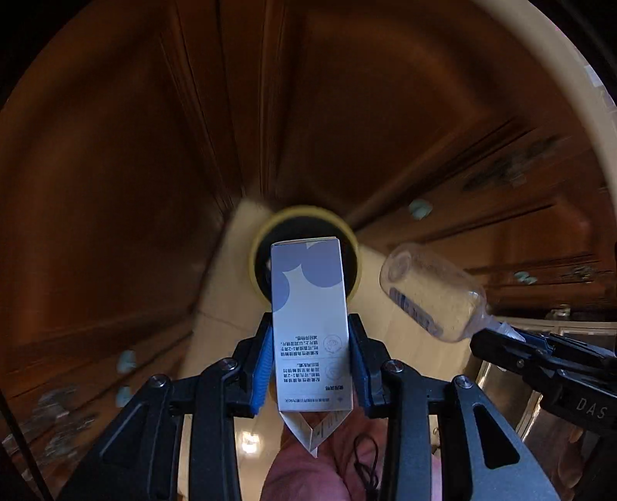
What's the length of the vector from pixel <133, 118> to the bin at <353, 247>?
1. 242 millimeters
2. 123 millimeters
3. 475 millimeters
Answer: 3
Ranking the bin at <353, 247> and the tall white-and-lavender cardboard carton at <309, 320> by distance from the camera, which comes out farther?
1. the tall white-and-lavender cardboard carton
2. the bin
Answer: 2
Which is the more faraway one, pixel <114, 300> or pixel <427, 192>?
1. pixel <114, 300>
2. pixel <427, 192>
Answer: 2
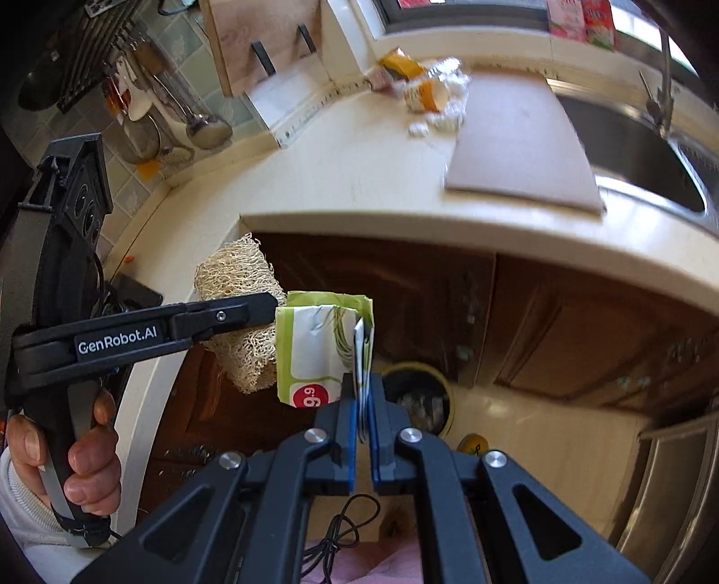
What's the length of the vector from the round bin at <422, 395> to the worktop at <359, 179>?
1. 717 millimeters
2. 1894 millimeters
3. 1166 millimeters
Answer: 1
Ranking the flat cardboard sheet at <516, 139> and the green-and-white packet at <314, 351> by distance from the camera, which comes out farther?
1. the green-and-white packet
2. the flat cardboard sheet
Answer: 2
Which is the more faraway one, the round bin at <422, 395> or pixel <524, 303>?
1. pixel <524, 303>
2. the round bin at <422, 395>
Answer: 2
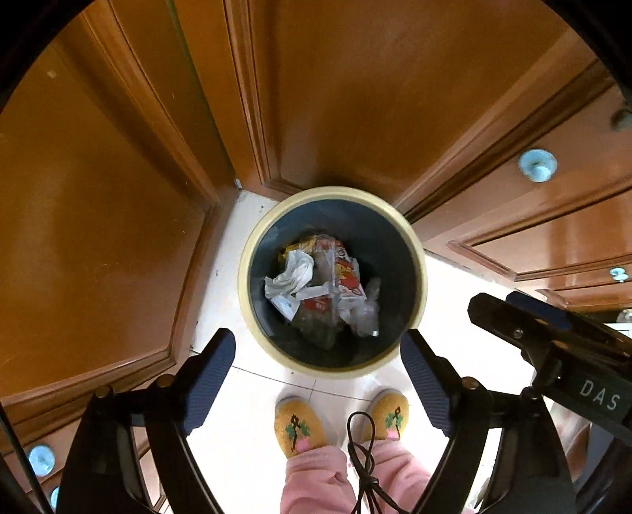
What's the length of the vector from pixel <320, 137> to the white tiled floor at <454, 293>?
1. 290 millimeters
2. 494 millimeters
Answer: 2
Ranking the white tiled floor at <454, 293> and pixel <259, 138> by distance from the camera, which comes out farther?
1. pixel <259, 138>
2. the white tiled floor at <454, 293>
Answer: 2
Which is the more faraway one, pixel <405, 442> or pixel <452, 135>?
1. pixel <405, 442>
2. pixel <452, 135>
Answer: 1
